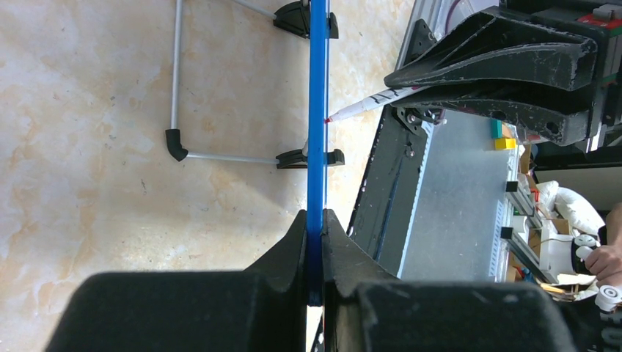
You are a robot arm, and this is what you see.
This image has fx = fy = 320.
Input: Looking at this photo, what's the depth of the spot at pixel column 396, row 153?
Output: 47.1 centimetres
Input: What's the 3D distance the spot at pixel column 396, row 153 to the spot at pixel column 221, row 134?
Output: 27.7 centimetres
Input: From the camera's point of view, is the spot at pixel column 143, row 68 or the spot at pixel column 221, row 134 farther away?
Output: the spot at pixel column 221, row 134
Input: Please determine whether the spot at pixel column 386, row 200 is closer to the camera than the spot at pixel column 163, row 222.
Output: no
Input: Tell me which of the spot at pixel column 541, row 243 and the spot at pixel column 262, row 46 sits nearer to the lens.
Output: the spot at pixel column 262, row 46
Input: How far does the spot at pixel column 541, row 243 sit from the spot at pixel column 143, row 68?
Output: 111.4 centimetres
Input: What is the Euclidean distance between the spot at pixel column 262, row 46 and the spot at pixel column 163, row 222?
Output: 19.2 centimetres
